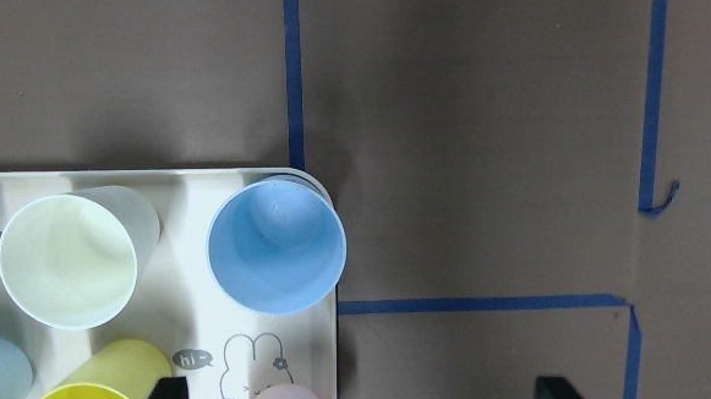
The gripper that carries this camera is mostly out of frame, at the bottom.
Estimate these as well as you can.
Prompt: How far does the hand need to go straight ahead to be even with the blue cup at 277,240?
Response: 23.0 cm

Prompt: Tell me if the blue cup at 277,240 is further right than the fingers.
Response: no

